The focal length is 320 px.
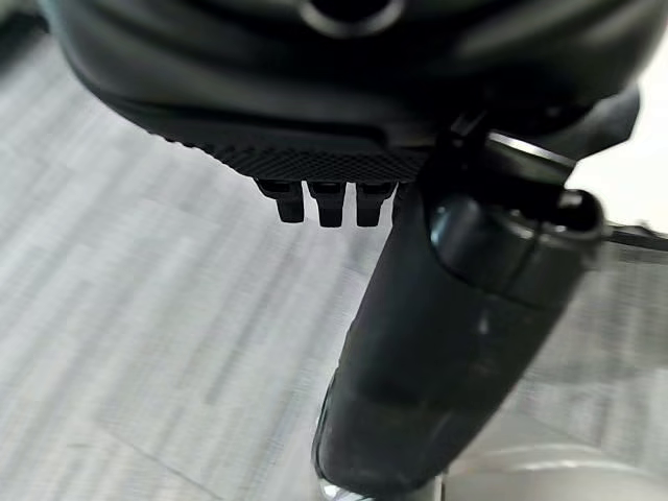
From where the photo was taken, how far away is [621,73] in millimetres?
46

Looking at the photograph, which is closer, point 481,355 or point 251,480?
point 481,355

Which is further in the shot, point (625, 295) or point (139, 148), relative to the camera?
point (139, 148)

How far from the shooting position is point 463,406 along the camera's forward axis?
0.071 metres

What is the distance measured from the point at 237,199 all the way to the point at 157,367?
0.413 m

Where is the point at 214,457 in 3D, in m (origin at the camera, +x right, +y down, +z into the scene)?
(-0.246, 0.350, 0.577)

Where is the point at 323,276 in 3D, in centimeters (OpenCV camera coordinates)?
(-5.9, 2.5, 69.0)

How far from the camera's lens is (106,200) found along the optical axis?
832 mm

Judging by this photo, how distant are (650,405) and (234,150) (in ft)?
2.484

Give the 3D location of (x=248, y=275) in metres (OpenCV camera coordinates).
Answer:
(-0.225, 0.023, 0.706)

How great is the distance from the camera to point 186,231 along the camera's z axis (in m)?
0.768

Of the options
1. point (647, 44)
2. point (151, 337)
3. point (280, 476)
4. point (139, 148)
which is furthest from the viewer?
point (139, 148)

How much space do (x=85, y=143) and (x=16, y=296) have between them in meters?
0.469

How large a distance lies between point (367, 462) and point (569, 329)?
64.1 cm

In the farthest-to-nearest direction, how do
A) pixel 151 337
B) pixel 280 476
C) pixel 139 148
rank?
pixel 139 148 > pixel 151 337 > pixel 280 476

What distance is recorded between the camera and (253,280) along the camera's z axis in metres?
0.701

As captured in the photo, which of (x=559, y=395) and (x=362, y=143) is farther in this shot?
(x=559, y=395)

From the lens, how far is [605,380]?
557 mm

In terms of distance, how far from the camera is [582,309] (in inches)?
23.97

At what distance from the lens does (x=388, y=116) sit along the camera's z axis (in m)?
0.053

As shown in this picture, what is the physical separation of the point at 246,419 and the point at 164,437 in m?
0.161

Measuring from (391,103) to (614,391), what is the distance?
0.715 metres

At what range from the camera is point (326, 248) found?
0.716 meters
